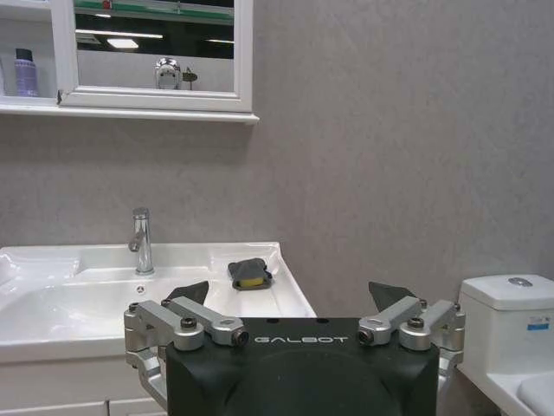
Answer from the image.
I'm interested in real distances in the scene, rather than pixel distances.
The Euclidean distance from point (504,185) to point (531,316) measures 44.9cm.
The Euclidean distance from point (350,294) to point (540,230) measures 78.2cm.
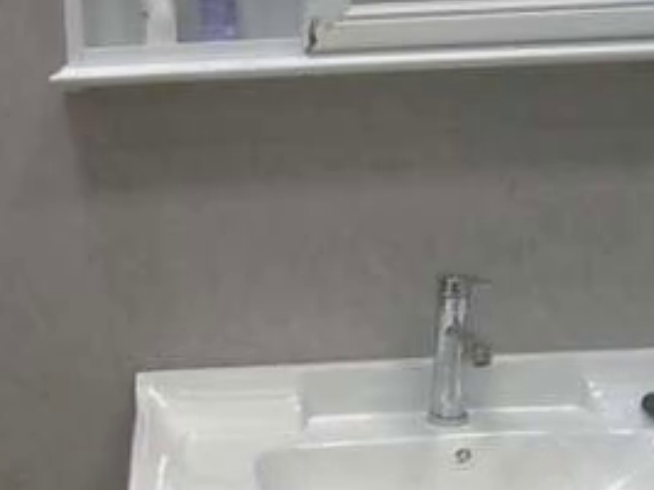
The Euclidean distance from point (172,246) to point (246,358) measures 17.8cm.
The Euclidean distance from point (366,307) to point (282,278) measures 11.8cm.
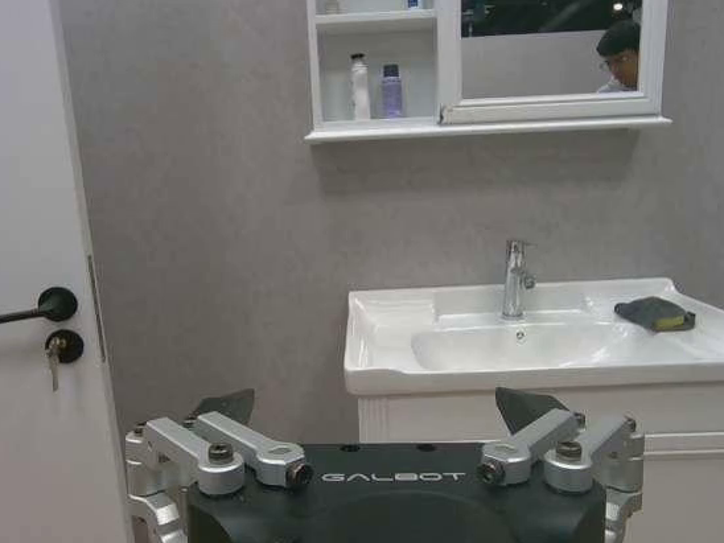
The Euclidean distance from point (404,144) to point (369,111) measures 12.5cm.
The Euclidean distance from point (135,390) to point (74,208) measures 69.2cm.
